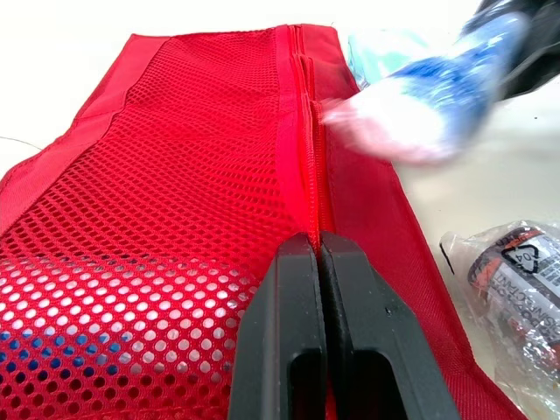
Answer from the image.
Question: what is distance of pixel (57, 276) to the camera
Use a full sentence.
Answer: The distance between the lens and pixel (57, 276) is 10.3 cm.

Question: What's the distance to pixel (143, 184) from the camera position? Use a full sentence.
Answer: Along the camera's viewing axis, pixel (143, 184) is 13.5 cm out.

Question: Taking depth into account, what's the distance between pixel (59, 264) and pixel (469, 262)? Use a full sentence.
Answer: Going straight from pixel (59, 264) to pixel (469, 262) covers 13.9 cm.

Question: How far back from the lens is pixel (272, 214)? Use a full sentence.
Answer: The estimated depth of pixel (272, 214) from the camera is 11.6 cm.

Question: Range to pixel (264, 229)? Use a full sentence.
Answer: From the lens, pixel (264, 229) is about 11.2 cm away.

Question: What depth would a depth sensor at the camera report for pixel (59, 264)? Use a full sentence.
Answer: The z-distance from the camera to pixel (59, 264) is 10.6 cm.

